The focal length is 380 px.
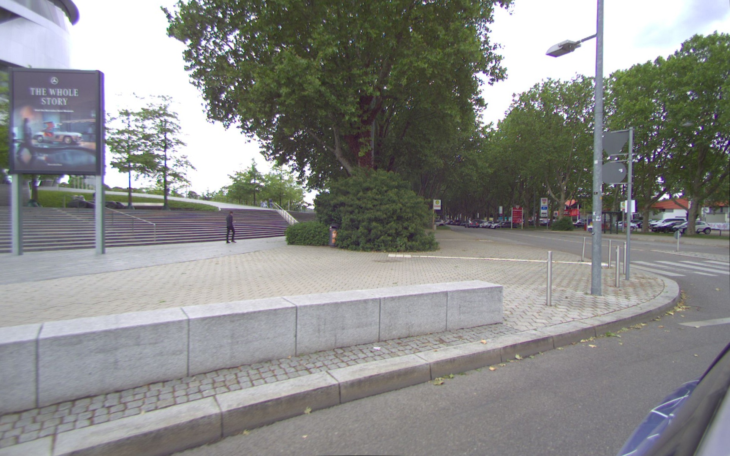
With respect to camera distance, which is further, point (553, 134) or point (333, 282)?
point (553, 134)

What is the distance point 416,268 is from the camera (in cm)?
1074

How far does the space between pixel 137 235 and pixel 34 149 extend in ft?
29.1

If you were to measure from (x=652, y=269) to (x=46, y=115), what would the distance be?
2099 cm

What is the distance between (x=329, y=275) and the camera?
8.96 metres

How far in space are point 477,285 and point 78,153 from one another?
46.5ft

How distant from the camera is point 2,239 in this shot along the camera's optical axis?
666 inches

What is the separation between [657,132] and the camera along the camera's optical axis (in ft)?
127

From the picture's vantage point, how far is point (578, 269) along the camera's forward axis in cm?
1128

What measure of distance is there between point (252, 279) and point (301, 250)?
23.4ft

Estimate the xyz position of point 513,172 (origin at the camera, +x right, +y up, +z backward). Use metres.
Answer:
(27.87, 8.88, -68.56)

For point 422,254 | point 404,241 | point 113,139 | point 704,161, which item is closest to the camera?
point 422,254

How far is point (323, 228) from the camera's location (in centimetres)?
1813

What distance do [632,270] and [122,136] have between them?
1689 inches

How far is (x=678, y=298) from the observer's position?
24.4 ft

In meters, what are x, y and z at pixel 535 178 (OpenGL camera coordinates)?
(25.14, 6.30, -54.18)

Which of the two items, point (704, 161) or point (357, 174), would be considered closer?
point (357, 174)

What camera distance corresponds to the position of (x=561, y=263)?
1304 centimetres

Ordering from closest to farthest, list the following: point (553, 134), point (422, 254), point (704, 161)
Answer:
1. point (422, 254)
2. point (704, 161)
3. point (553, 134)

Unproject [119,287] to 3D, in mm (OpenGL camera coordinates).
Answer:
(-4521, -1150, -7109)

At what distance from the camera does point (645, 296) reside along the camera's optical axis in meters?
7.31

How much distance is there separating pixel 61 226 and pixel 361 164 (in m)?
16.6

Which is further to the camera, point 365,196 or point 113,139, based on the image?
point 113,139
